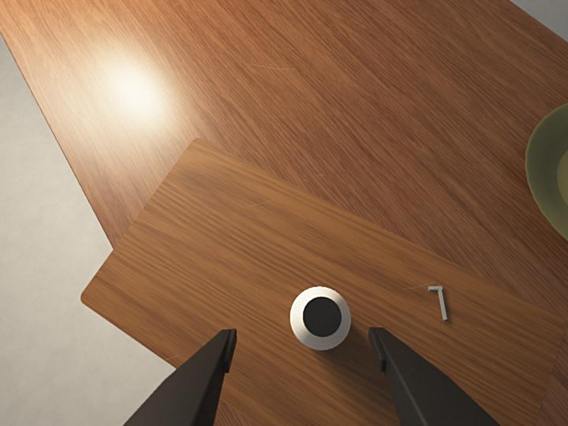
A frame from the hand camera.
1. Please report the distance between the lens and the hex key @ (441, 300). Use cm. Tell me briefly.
It's about 36.6 cm away.
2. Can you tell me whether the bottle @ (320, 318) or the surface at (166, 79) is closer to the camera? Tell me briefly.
Closer: the bottle @ (320, 318)
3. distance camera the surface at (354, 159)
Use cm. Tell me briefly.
Roughly 43.5 cm.
